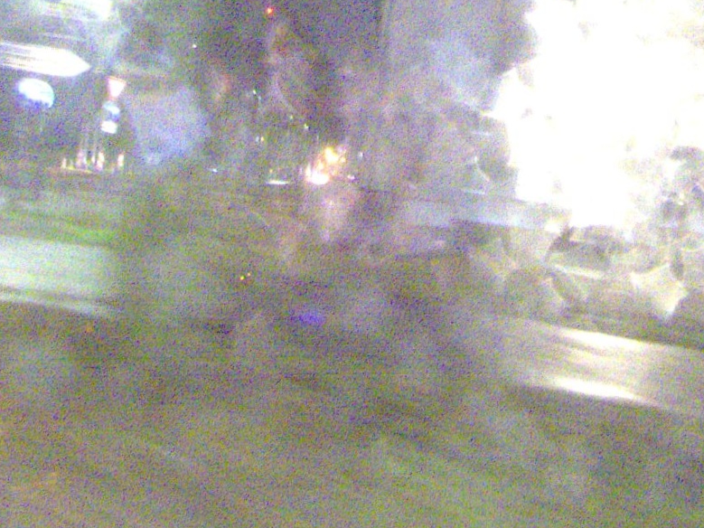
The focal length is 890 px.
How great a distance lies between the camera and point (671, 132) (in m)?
41.4

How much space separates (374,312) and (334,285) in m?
2.12

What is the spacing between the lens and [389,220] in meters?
19.2

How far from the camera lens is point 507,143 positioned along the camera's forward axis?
1646 inches

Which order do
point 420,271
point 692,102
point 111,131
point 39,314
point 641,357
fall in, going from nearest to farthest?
point 39,314, point 641,357, point 420,271, point 111,131, point 692,102

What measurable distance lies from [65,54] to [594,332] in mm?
12396

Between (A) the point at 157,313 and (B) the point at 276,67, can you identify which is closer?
(A) the point at 157,313

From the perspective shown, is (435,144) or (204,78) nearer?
(204,78)

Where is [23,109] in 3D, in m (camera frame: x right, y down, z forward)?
(-6.32, -2.93, 18.45)

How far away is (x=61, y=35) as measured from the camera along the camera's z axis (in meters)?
18.3

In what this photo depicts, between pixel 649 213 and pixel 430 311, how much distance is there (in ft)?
111

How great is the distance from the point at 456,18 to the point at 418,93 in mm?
3839

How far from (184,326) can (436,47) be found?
35.6 m

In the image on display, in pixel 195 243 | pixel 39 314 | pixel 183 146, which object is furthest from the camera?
pixel 195 243

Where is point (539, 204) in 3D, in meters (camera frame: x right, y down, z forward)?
(8.99, -2.73, 41.99)

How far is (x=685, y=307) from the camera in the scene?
44.8 feet

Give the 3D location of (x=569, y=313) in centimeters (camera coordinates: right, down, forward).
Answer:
(285, 62, 1141)

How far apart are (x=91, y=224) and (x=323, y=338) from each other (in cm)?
907

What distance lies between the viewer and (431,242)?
18781 millimetres

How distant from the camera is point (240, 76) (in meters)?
19.2

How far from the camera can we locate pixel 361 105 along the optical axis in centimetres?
4206

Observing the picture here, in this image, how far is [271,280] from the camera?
12.2 metres

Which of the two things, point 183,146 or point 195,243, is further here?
point 195,243
